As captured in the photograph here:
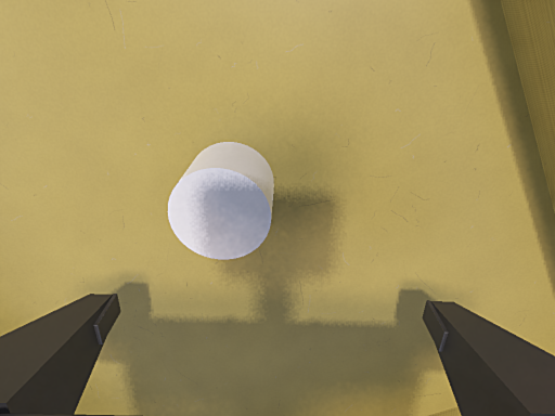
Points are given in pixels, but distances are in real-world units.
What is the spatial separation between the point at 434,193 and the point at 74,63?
0.394 ft

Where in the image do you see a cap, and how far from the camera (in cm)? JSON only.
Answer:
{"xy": [223, 202], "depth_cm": 9.7}

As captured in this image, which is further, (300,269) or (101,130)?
(300,269)

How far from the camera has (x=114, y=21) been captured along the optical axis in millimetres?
100

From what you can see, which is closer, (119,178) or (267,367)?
(119,178)

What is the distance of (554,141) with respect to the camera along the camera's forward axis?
0.10 m

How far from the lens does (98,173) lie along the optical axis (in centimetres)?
12.1

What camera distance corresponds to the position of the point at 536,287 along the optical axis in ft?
0.45

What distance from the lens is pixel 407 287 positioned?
139 mm

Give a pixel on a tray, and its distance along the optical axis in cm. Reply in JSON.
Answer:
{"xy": [355, 159], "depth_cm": 11.6}

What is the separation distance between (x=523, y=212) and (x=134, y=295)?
0.15 meters

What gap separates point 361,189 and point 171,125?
6.5 centimetres

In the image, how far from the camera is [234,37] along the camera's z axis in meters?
0.10

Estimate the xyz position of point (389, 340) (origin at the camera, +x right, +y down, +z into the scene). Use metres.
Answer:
(0.048, 0.057, 0.152)

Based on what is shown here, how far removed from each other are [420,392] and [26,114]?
193mm

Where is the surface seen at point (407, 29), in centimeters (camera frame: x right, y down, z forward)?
(3.6, -4.9, 9.9)

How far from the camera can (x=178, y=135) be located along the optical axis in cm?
11.4

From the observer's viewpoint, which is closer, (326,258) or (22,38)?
(22,38)

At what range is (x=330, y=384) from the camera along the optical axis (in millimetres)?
165
